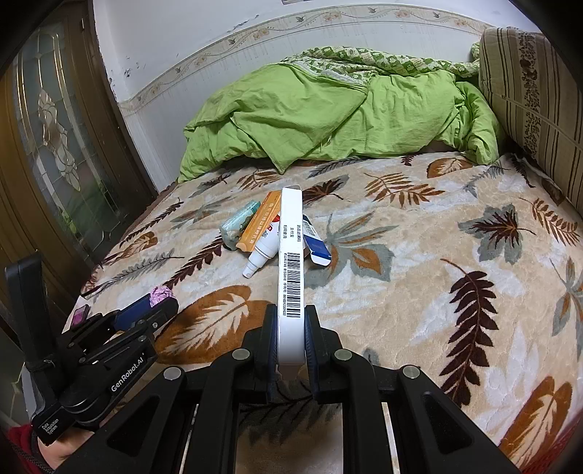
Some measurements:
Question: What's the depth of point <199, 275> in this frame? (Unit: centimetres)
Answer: Point <199, 275> sits about 32.1 centimetres away.

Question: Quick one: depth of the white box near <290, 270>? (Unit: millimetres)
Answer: Roughly 120 millimetres.

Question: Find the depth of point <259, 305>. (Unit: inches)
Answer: Close to 9.9 inches.

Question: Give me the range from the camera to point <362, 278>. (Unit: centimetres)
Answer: Close to 24.2 centimetres.

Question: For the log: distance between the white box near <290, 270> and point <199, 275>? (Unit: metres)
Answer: Estimated: 0.244 metres.

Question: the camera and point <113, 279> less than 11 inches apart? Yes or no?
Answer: No

